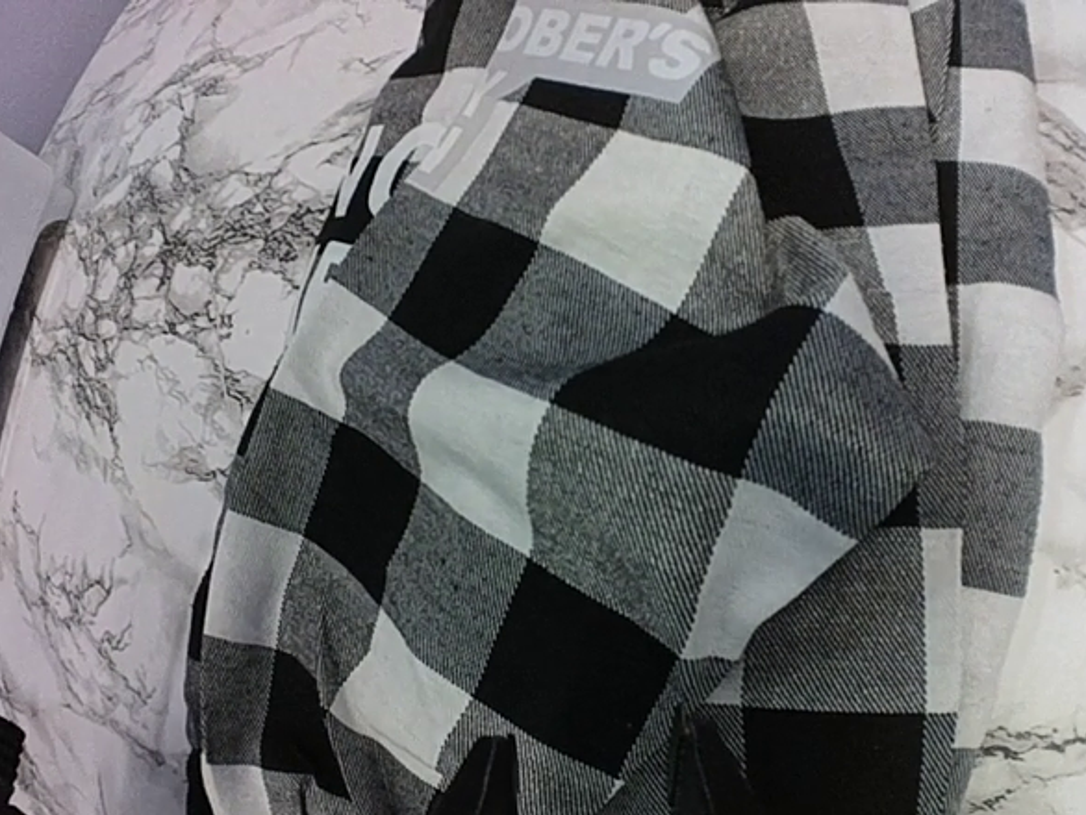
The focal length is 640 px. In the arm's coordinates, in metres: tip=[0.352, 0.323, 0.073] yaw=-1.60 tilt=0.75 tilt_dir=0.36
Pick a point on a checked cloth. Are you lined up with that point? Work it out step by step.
Checked cloth: at (647, 417)
Spot straight below the gripper: (620, 727)
Gap right in the image ≈ 0.010 m
Gap up in the image ≈ 0.059 m
Image right, in the arm's axes = (cos(yaw), sin(yaw)) = (cos(-1.60), sin(-1.60)) = (-0.029, -1.000)
Image up, in the arm's axes = (-sin(yaw), cos(yaw)) = (1.000, -0.029)
Move = gap right × image right + gap up × image up = 0.010 × (-0.029, -1.000) + 0.059 × (1.000, -0.029) = (0.059, -0.012) m
Goal = tip + move = (0.352, 0.323) + (0.059, -0.012) = (0.411, 0.311) m
Distance to move = √(0.059² + (-0.012)²) = 0.060 m
Lined up (within 0.02 m)? 0.060 ≥ 0.02, so no
